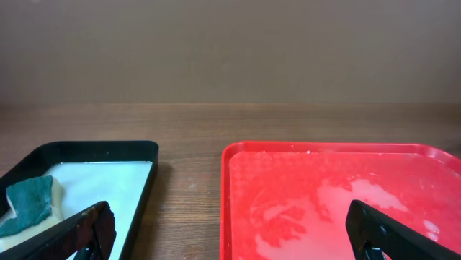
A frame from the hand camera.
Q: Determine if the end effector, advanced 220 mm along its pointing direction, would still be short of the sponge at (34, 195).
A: no
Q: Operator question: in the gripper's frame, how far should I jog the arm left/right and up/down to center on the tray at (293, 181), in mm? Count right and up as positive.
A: [97, -156]
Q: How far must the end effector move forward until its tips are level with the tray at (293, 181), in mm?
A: 217
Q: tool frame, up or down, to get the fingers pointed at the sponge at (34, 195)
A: down
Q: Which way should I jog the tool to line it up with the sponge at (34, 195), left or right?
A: left
